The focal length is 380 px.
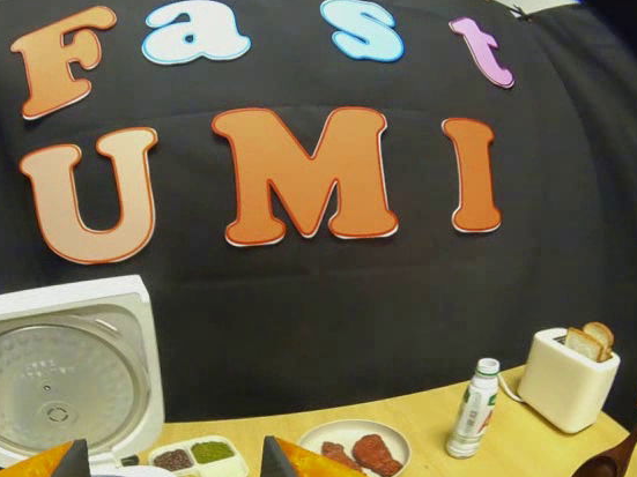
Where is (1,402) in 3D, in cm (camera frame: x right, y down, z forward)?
(-31.3, 19.0, 23.6)

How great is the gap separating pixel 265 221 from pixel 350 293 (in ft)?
0.80

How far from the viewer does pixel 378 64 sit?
0.77 m

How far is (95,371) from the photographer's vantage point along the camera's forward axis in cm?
29.6

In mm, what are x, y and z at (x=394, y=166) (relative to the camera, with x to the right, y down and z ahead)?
(173, -173, 778)

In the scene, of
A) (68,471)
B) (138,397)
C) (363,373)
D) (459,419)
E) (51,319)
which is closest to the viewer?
(68,471)

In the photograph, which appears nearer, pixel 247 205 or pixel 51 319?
pixel 51 319

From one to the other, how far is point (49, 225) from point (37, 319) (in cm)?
55.8

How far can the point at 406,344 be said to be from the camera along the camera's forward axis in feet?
2.63

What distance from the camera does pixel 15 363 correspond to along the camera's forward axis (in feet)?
0.80

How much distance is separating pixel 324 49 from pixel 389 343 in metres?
0.74

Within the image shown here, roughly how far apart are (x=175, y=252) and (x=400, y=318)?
1.676 ft

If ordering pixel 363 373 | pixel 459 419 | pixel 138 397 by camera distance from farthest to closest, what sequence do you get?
1. pixel 363 373
2. pixel 459 419
3. pixel 138 397

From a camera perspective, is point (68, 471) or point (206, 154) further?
point (206, 154)

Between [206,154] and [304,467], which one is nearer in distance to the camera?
[304,467]

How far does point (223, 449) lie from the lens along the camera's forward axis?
567 millimetres

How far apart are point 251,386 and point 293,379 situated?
9.4 cm

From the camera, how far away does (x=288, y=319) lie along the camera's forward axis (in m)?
0.75

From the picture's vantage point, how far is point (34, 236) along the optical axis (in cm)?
67.7

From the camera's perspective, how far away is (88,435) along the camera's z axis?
11.84 inches

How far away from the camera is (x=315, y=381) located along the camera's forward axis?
0.77 meters

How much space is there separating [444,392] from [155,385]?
0.73 m

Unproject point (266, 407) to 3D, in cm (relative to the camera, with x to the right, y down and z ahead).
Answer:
(-9.5, 42.8, 75.2)
